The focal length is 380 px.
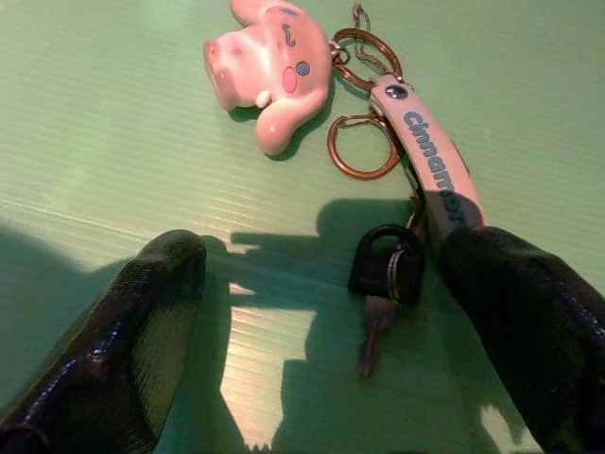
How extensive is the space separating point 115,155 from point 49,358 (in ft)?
0.227

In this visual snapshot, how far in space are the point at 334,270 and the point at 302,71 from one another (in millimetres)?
56

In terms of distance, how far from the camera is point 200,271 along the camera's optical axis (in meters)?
0.094

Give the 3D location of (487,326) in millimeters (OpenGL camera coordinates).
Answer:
(40, -22, -83)

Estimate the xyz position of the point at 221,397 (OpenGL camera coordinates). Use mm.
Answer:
(-20, -44, -96)

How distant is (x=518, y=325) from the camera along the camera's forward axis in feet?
0.235

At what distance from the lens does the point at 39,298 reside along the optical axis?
101mm

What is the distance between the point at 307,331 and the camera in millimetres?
102

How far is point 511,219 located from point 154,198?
105 mm

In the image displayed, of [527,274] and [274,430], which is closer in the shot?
[527,274]

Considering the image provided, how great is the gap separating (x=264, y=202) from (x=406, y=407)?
66mm

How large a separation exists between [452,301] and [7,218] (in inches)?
4.94

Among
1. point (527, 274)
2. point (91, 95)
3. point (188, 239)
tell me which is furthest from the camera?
point (91, 95)

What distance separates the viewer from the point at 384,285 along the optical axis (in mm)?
101

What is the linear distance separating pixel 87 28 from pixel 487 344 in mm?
148

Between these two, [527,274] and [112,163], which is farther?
[112,163]

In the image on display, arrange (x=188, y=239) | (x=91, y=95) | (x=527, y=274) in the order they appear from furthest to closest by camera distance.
(x=91, y=95) → (x=188, y=239) → (x=527, y=274)

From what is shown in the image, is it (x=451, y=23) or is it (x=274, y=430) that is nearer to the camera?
(x=274, y=430)

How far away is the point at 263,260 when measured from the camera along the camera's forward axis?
0.352 feet

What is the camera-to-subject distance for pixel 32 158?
0.359ft

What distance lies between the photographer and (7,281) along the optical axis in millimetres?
101

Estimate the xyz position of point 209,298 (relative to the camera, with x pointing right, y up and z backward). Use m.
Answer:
(-0.026, -0.020, -0.104)

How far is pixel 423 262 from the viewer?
0.104m
